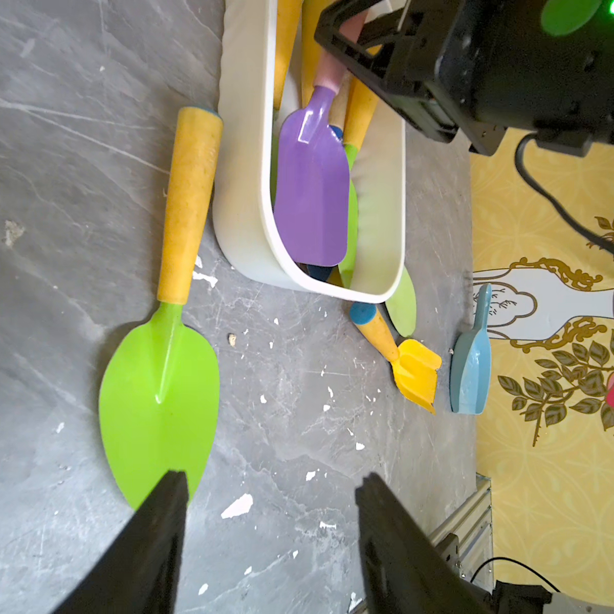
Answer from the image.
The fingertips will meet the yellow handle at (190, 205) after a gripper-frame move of 3.9 cm left, 4.6 cm up and 12.4 cm forward.
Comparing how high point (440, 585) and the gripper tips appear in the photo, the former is lower.
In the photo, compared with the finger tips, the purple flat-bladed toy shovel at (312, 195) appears higher.
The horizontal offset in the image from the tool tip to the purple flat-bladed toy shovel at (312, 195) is 3.5 cm right.
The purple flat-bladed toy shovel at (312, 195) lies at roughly 24.4 cm from the camera.
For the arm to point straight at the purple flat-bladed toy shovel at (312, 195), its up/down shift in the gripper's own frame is 3.9 cm up.
